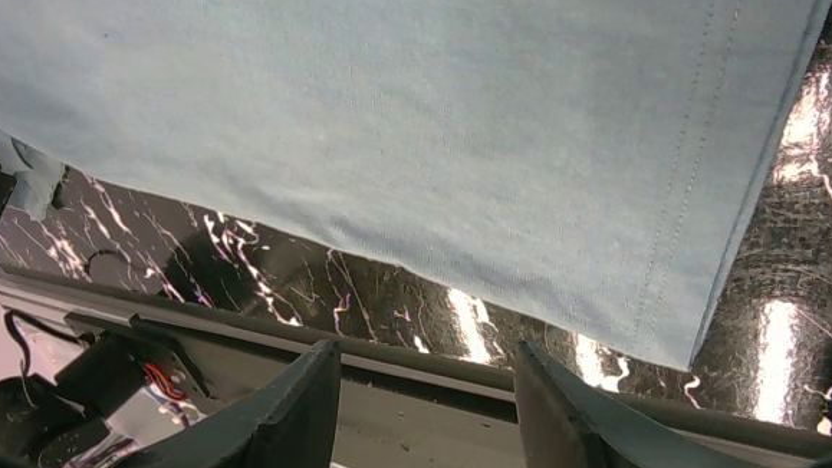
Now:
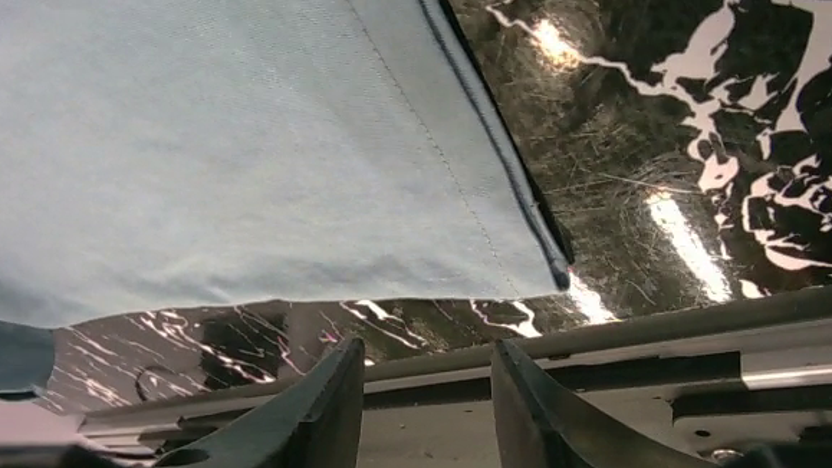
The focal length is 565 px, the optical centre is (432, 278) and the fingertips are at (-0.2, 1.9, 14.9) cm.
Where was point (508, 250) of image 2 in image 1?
[668, 321]
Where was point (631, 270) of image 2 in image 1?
[745, 375]
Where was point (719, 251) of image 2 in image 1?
[825, 390]
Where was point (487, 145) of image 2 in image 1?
[722, 243]
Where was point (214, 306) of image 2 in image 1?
[311, 241]
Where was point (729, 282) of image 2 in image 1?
[813, 414]
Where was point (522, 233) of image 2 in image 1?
[694, 315]
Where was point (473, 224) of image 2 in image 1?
[654, 291]
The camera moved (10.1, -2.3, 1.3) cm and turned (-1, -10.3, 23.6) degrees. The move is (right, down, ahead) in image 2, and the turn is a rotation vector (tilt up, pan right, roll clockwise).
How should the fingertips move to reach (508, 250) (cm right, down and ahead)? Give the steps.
Same point in image 1: (668, 321)
Lens distortion: small
Corrected for the turn = (668, 321) rotated by (1, 10.3, -23.6) degrees = (791, 185)
Shift in x = 791 − 508 = 283 px
Pixels from centre = 791 − 432 = 359 px
Depth = (focal length × move right − pixels from centre × move ahead) / shift = (565 × 10.1 − 359 × 1.3) / 283 = (5706.5 − 466.7) / 283 = 5239.8 / 283 = 18.5 cm
Right of the camera = (x − centre x) × depth / focal length = (508 − 432) × 18.5 / 565 = 2.5 cm
Down from the camera = (y − centre y) × depth / focal length = (250 − 278) × 18.5 / 565 = -0.9 cm
Offset = (right, down, depth) − fingertips = (2.5, -0.9, 18.5) − (-0.2, 1.9, 14.9) = (2.7, -2.8, 3.6) cm
Between the fingers? no
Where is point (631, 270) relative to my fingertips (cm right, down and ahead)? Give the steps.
Same point in image 1: (745, 375)
Lens distortion: small
Corrected for the turn = (745, 375) rotated by (1, 10.3, -23.6) degrees = (904, 204)
Shift in x = 904 − 631 = 273 px
Pixels from centre = 904 − 432 = 472 px
Depth = (focal length × move right − pixels from centre × move ahead) / shift = (565 × 10.1 − 472 × 1.3) / 273 = (5706.5 − 613.6) / 273 = 5092.9 / 273 = 18.7 cm
Right of the camera = (x − centre x) × depth / focal length = (631 − 432) × 18.7 / 565 = 6.6 cm
Down from the camera = (y − centre y) × depth / focal length = (270 − 278) × 18.7 / 565 = -0.3 cm
Offset = (right, down, depth) − fingertips = (6.6, -0.3, 18.7) − (-0.2, 1.9, 14.9) = (6.8, -2.2, 3.8) cm
Between the fingers? no
